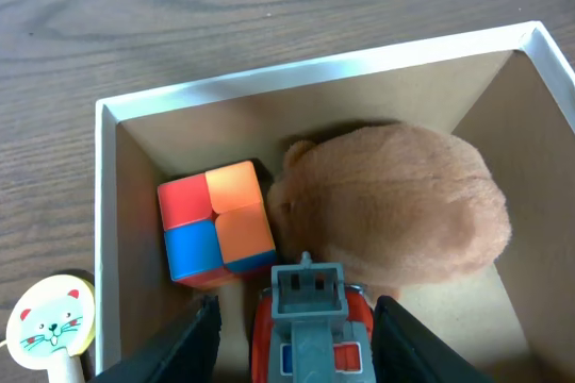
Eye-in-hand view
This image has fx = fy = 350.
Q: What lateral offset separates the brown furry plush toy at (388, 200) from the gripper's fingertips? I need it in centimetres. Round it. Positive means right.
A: +4
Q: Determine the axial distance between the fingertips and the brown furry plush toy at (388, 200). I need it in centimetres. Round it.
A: 5
